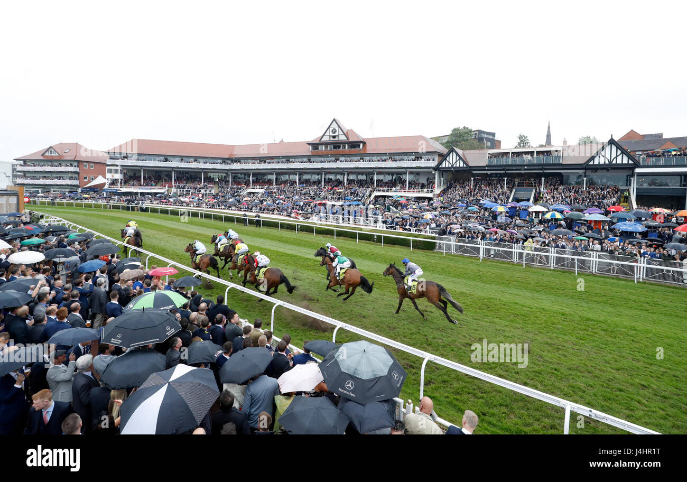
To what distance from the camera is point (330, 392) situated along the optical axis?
13.9 feet

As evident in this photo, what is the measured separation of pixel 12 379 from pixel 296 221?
19.7 metres

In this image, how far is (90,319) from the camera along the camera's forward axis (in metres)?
7.14

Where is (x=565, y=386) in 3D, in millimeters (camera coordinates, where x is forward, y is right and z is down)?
(6098, 3575, 2342)

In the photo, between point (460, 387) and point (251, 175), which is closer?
point (460, 387)

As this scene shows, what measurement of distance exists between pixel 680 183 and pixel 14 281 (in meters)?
36.9

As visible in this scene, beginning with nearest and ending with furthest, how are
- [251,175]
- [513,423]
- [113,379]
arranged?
[113,379] < [513,423] < [251,175]

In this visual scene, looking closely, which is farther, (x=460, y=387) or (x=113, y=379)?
(x=460, y=387)

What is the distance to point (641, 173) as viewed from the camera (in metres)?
27.8

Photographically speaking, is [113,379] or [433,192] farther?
[433,192]

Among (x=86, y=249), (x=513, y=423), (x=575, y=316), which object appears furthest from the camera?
(x=86, y=249)

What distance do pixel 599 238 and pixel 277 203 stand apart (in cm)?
2573

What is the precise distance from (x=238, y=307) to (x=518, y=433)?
21.7 ft

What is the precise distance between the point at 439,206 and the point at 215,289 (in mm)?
21304

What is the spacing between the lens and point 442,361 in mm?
4207

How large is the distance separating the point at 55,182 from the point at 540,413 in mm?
70602

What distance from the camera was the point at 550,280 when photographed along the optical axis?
41.7 feet

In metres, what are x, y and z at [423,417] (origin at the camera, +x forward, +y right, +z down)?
(3.60, 0.76, 1.68)

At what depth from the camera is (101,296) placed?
22.8 ft

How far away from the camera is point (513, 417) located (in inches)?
207

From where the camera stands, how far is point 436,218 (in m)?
23.8

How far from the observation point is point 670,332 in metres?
8.39

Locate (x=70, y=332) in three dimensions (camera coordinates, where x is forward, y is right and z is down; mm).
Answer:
(4645, -3351, 1117)
